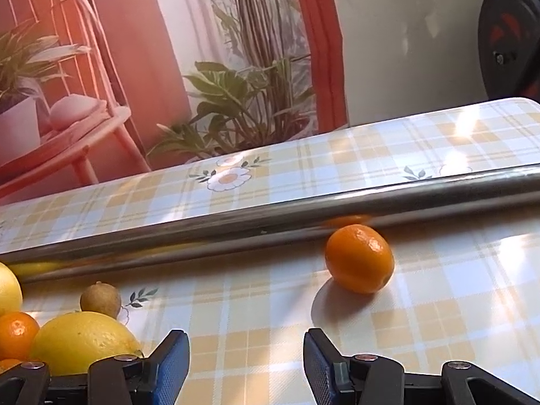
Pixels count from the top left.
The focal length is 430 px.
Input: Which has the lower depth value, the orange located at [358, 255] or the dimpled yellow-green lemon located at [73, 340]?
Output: dimpled yellow-green lemon
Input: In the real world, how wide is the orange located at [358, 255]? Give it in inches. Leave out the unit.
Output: 1.6
